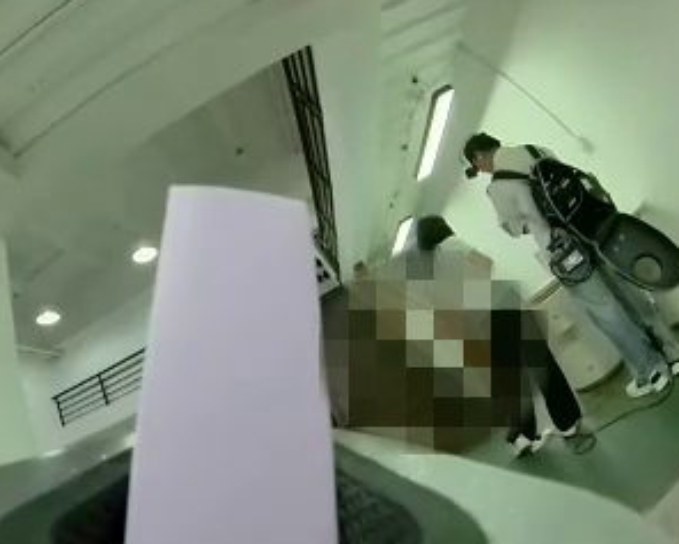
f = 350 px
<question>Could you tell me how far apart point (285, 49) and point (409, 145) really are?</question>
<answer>2.174 m or so.</answer>
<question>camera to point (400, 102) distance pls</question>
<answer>2.833 m.</answer>
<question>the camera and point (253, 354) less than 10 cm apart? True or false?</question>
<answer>True</answer>
